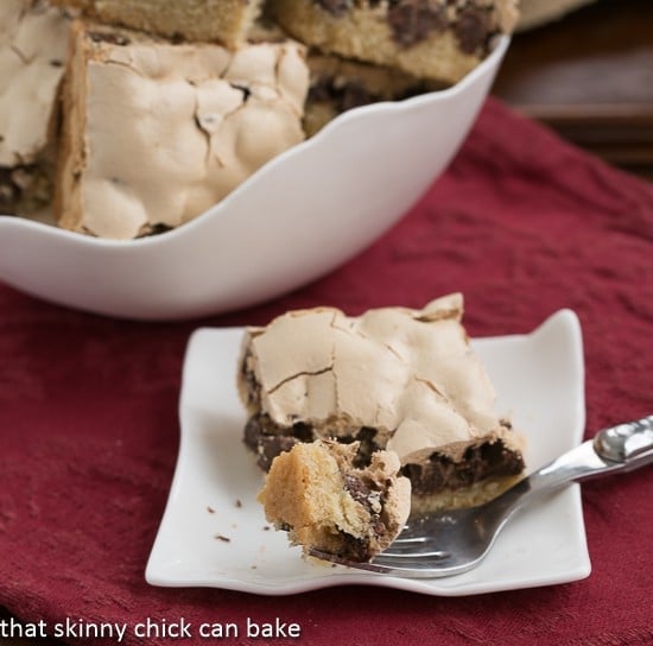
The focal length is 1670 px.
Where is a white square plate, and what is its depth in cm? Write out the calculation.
Pixel: (267, 559)
Edge pixels: (167, 506), (581, 438)
Span in pixels = √((581 - 167)² + (506 - 438)²) = 420 px
Real span ≈ 13.8 cm
Depth = focal length × real span / span in pixels = 1670 × 13.8 / 420 = 54.9 cm
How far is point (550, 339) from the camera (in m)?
0.604
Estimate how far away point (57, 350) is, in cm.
64.5
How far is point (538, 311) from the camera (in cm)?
65.9
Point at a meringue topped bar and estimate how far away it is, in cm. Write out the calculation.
Pixel: (381, 396)
Edge pixels: (241, 350), (519, 443)
Span in pixels = √((519 - 241)² + (443 - 350)²) = 293 px
Real span ≈ 9.6 cm
Depth = focal length × real span / span in pixels = 1670 × 9.6 / 293 = 54.7 cm
